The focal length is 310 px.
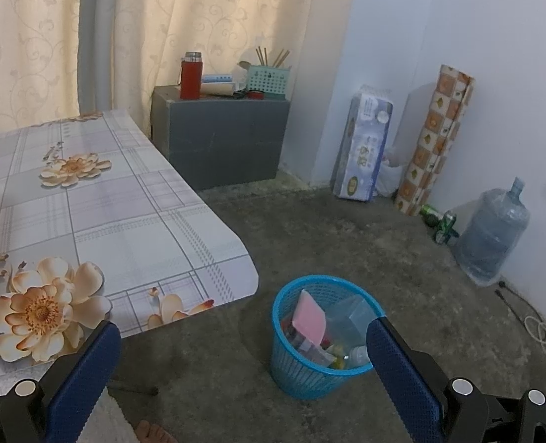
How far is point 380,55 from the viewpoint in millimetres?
1178

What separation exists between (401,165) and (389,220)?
1.056 ft

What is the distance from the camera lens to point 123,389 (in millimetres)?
513

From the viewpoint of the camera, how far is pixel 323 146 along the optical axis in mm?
1342

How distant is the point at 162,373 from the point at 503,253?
1334 millimetres

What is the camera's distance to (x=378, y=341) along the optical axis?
0.10 m

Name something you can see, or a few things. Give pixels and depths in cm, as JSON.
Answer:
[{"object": "bin", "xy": [289, 372], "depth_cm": 53.7}]

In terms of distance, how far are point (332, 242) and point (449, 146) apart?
769 millimetres

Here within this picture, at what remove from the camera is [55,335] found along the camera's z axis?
0.564ft

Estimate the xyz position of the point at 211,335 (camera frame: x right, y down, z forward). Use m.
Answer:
(-0.148, 0.281, 0.695)

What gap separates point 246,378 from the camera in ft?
2.03

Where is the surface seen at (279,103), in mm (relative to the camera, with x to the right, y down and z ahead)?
(35, -494, 1197)

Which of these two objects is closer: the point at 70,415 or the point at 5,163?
the point at 70,415

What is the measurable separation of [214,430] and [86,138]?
0.61 meters

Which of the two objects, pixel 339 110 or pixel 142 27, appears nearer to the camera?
pixel 142 27

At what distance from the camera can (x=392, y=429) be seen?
21.91 inches

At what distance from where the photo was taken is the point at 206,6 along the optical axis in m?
1.01

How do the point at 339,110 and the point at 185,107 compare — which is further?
the point at 339,110
